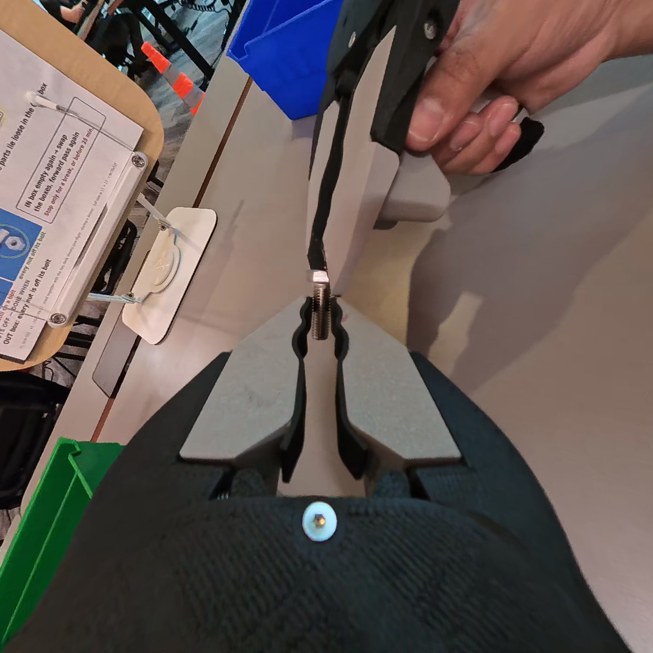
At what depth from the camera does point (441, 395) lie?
0.080 m

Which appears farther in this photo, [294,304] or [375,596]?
[294,304]

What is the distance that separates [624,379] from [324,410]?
0.193 metres

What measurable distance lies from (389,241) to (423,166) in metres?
0.129

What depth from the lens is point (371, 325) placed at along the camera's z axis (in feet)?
0.358

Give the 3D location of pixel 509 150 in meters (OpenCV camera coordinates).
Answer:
(0.105, -0.101, 0.163)

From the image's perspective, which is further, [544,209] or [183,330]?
[183,330]

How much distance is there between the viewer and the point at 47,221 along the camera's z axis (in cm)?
28.6

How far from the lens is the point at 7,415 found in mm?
1416

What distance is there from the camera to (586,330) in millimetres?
172

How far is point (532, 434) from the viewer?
0.172 metres

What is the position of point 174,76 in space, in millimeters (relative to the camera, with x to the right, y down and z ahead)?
(-795, -1302, 1451)

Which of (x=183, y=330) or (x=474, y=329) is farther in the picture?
(x=183, y=330)

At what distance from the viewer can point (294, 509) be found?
0.169 feet

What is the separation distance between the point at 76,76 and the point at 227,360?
15.20 inches

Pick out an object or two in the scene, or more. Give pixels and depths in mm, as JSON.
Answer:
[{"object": "bolt", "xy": [320, 318], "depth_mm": 143}]

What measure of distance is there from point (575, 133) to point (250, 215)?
1.109ft

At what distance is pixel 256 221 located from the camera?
37.4 centimetres
